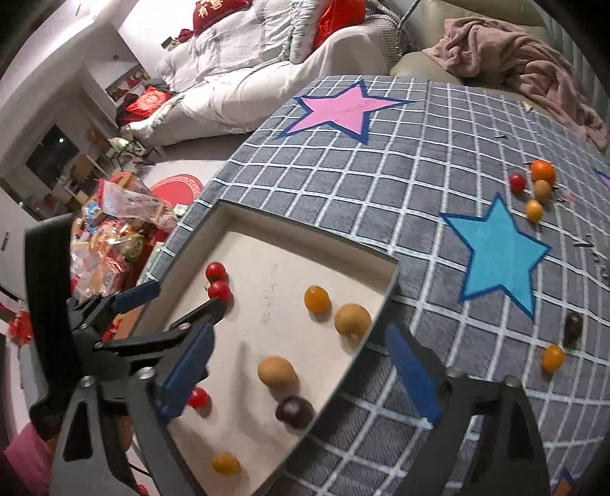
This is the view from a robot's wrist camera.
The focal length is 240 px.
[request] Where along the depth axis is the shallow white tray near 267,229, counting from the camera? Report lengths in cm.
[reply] around 23.7 cm
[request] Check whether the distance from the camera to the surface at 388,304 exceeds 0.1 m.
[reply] yes
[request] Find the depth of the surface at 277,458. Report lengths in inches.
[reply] around 5.4 in
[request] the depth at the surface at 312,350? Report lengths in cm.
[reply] around 17.4 cm
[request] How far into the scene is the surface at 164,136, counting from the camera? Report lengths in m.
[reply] around 1.630 m
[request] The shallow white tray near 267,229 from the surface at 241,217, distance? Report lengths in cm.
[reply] around 3.8 cm
